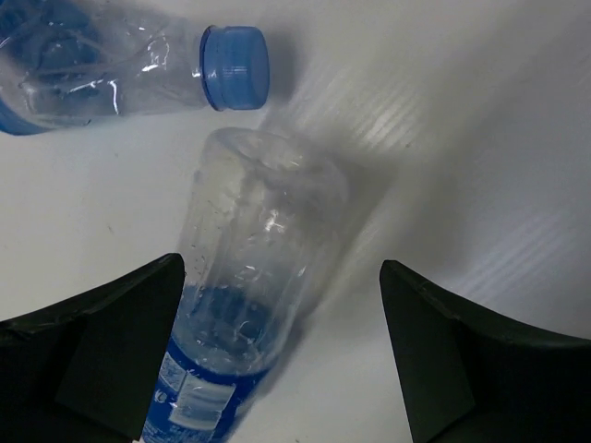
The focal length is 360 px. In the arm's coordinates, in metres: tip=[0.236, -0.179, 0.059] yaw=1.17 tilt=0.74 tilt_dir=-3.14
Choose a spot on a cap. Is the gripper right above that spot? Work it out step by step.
Cap: at (235, 55)
Going straight down, the gripper lands at: (311, 241)
Gap right in the image ≈ -0.019 m
Gap up in the image ≈ 0.082 m
Image right, in the arm's axes = (cos(yaw), sin(yaw)) = (cos(1.17), sin(1.17)) = (0.390, 0.921)
Image up, in the arm's axes = (-sin(yaw), cos(yaw)) = (-0.921, 0.390)
Move = gap right × image right + gap up × image up = -0.019 × (0.390, 0.921) + 0.082 × (-0.921, 0.390) = (-0.083, 0.014) m
Target = tip + move = (0.236, -0.179) + (-0.083, 0.014) = (0.153, -0.165) m
Length of the move = √((-0.083)² + 0.014²) = 0.084 m
Lined up (within 0.02 m)? 0.084 ≥ 0.02, so no
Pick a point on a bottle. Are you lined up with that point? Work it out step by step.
Bottle: at (270, 197)
Going straight down, the gripper lands at: (311, 241)
Gap right in the image ≈ -0.022 m
Gap up in the image ≈ 0.021 m
Image right, in the arm's axes = (cos(yaw), sin(yaw)) = (cos(1.17), sin(1.17)) = (0.390, 0.921)
Image up, in the arm's axes = (-sin(yaw), cos(yaw)) = (-0.921, 0.390)
Move = gap right × image right + gap up × image up = -0.022 × (0.390, 0.921) + 0.021 × (-0.921, 0.390) = (-0.028, -0.012) m
Target = tip + move = (0.236, -0.179) + (-0.028, -0.012) = (0.208, -0.191) m
Length of the move = √((-0.028)² + (-0.012)²) = 0.030 m
Lined up (within 0.02 m)? 0.030 ≥ 0.02, so no
